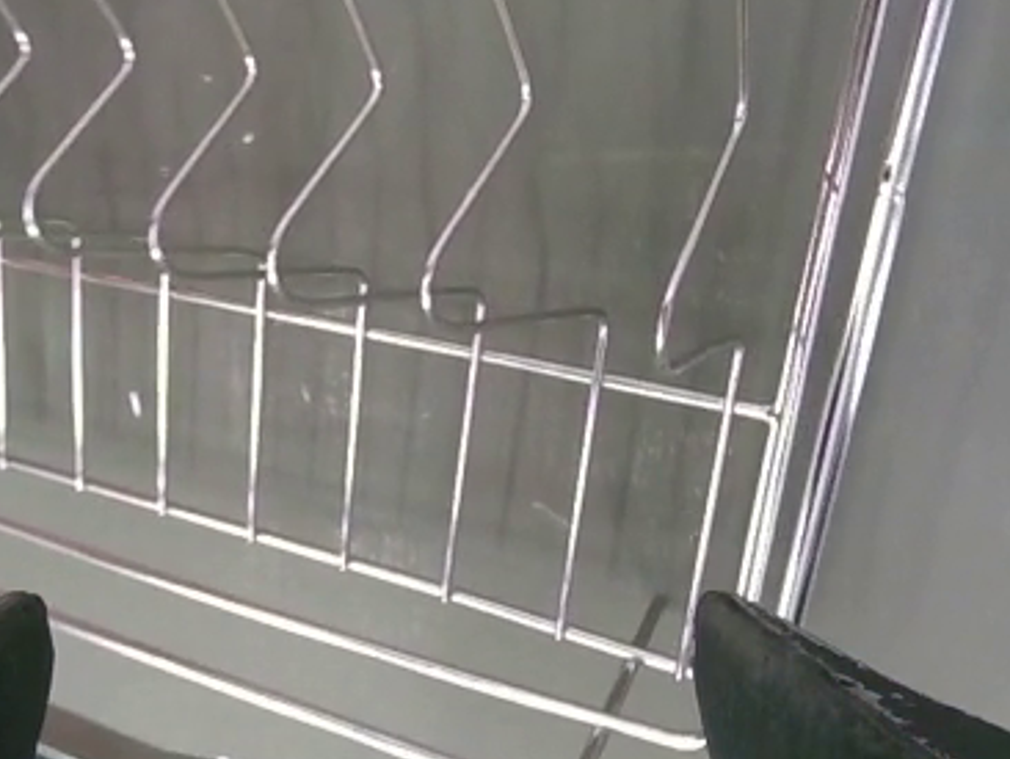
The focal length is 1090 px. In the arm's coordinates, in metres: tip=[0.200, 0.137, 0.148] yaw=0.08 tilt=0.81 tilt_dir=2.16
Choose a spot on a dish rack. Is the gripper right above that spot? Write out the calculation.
Dish rack: at (371, 327)
Where the gripper would land: (628, 455)
Error right in the image ~ -0.071 m
Error up in the image ~ 0.030 m
Image right, in the arm's axes = (cos(yaw), sin(yaw)) = (cos(0.08), sin(0.08)) = (0.997, 0.080)
Image up, in the arm's axes = (-sin(yaw), cos(yaw)) = (-0.080, 0.997)
Move = error right * image right + error up * image up = -0.071 * (0.997, 0.080) + 0.030 * (-0.080, 0.997) = (-0.073, 0.024) m
Target = tip + move = (0.200, 0.137) + (-0.073, 0.024) = (0.127, 0.161) m
Distance to move = sqrt((-0.073)**2 + 0.024**2) = 0.077 m
Lined up (within 0.02 m)? 0.077 >= 0.02, so no
